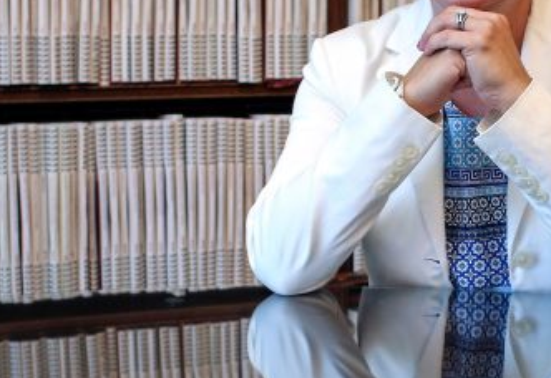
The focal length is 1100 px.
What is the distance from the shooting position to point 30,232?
2345 millimetres

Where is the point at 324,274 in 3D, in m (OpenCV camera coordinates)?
(0.07, 0.13, 1.61)

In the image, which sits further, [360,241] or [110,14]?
[110,14]

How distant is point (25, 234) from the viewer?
234cm

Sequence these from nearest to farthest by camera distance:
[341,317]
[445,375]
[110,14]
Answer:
[445,375]
[341,317]
[110,14]

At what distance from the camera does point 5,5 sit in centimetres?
228

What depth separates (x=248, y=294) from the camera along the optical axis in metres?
2.55

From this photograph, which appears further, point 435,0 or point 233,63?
point 233,63

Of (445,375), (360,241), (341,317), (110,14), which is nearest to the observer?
(445,375)

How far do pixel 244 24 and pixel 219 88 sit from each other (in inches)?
6.2

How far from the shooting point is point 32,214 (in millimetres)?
2341

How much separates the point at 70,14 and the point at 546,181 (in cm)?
124

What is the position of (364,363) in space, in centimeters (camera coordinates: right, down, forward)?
(10, 19, 119)

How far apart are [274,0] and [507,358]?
146 centimetres

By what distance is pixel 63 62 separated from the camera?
235 cm

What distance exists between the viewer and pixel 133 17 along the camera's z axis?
2.39 m

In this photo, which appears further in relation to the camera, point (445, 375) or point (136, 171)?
point (136, 171)

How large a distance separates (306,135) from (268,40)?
0.84 meters

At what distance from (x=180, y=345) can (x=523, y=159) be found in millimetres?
508

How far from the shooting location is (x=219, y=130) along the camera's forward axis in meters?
2.48

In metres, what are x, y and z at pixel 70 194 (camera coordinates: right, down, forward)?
(-0.43, 0.01, 2.37)

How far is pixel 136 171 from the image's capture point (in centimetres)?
242

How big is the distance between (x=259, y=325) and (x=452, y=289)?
0.37 meters
